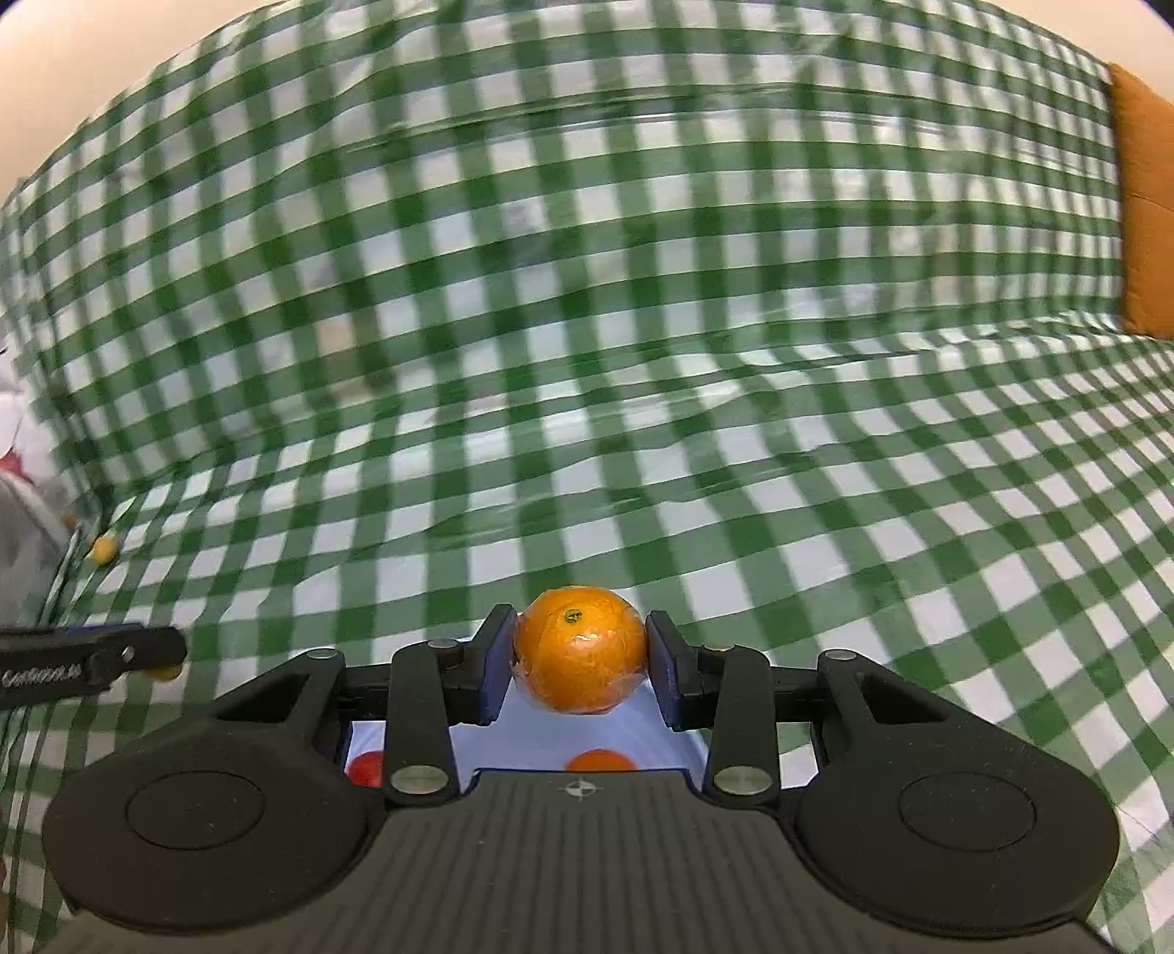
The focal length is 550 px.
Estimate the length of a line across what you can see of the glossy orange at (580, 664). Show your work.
Real span ≈ 3.2 cm
Endpoints: (580, 586), (580, 714)
Span in pixels = 714 − 586 = 128 px
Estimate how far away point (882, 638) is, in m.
0.255
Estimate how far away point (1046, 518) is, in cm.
28.7
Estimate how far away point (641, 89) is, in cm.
36.8
